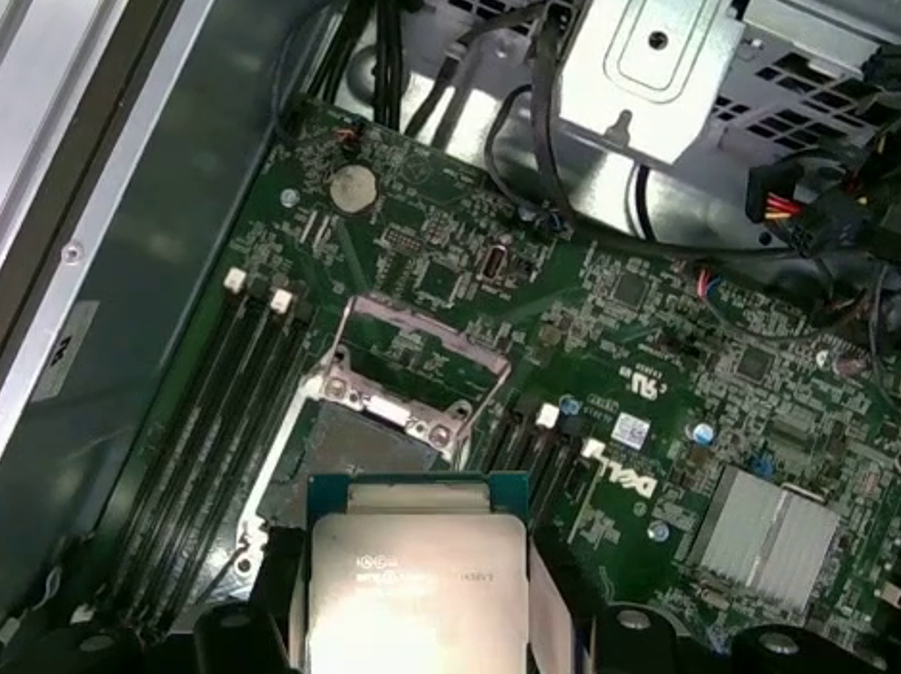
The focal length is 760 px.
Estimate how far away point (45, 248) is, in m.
0.173
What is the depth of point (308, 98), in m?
0.328
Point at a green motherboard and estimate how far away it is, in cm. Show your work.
Position in the image: (692, 415)
Endpoints: (181, 342), (863, 633)
Apparent span = sqrt((863 - 181)^2 + (633 - 342)^2) = 741 px
Real span ≈ 30.1 cm
Depth = focal length * real span / apparent span = 760 * 30.1 / 741 = 30.9 cm
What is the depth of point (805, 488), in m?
0.307
